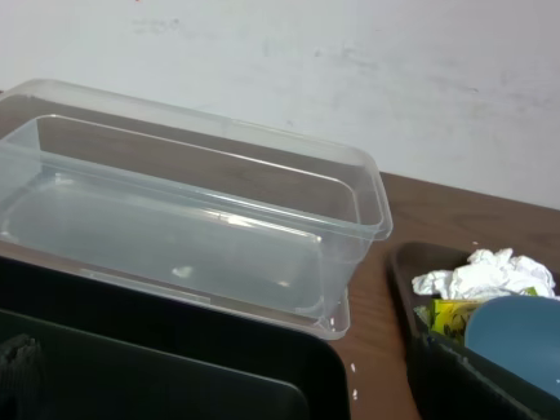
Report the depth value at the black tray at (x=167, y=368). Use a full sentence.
The depth of the black tray at (x=167, y=368) is 27.7 cm.
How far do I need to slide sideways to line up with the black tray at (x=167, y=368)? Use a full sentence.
For the fingers to line up with the black tray at (x=167, y=368), the hand should shift 3.7 cm left.
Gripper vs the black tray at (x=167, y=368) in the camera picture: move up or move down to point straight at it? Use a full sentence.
To point straight at the black tray at (x=167, y=368), the robot's hand shifts in its camera picture down.
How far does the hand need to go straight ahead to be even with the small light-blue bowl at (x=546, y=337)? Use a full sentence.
The approach-axis offset between the TCP and the small light-blue bowl is 17.4 cm.
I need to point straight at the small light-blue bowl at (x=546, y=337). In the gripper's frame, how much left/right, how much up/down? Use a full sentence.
In the gripper frame, pointing the fingers straight at the small light-blue bowl at (x=546, y=337) calls for a shift of 25.1 cm right and 16.0 cm down.
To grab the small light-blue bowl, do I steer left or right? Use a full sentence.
Horizontally, the small light-blue bowl is offset from the gripper to the right.
